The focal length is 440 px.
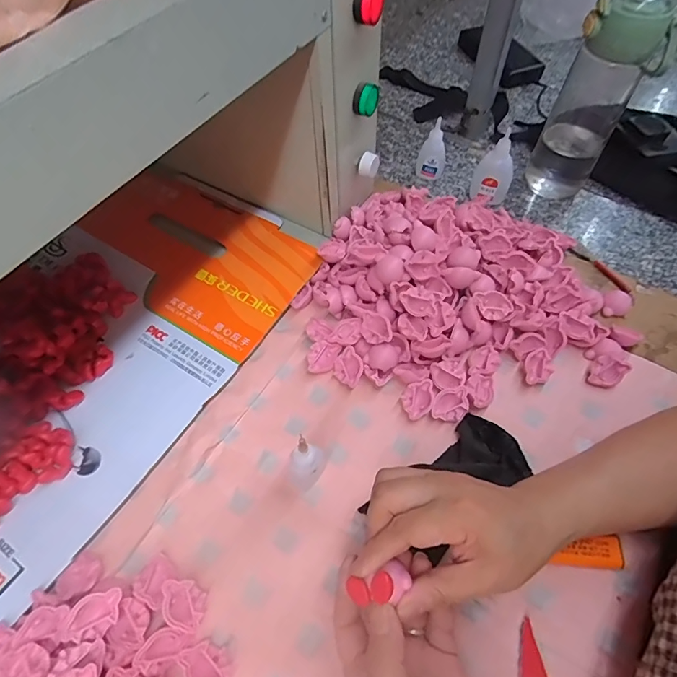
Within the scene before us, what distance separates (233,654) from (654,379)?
424mm

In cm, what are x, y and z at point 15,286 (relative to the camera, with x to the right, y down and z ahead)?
(-32.6, -5.2, 44.0)

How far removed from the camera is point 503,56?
1.715 feet

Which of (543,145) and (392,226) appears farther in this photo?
(543,145)

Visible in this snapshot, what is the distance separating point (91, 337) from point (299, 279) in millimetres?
210

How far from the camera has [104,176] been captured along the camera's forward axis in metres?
0.216

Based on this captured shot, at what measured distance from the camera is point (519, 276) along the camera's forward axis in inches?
16.29

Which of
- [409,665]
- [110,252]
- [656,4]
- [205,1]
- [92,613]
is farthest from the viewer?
[110,252]

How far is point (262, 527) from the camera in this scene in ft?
1.124

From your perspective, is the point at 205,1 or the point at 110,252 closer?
the point at 205,1

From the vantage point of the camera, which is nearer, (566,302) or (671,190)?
(566,302)

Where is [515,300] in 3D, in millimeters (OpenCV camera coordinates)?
(167, -36, 411)

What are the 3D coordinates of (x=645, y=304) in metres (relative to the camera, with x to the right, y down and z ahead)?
(0.316, -0.035, 0.448)

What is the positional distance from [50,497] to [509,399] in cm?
39.6

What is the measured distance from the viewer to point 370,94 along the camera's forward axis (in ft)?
1.299

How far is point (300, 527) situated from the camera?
1.127ft

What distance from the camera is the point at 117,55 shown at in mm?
203

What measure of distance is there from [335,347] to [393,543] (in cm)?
19.9

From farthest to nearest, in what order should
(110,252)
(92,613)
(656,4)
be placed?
(110,252)
(656,4)
(92,613)

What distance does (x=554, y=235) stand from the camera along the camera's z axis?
476 mm

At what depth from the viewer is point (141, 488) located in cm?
36.1

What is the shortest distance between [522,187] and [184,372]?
1.512 ft

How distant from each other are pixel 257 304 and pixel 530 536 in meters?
0.308
